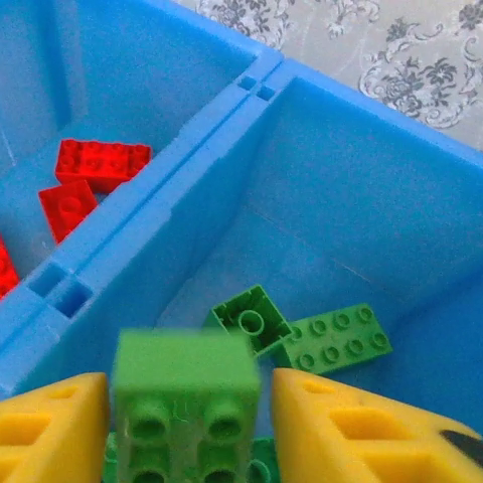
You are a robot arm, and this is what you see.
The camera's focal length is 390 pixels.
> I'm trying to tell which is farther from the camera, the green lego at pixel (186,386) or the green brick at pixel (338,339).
green brick
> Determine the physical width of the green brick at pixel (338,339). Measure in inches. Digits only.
1.2
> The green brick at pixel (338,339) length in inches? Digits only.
2.6
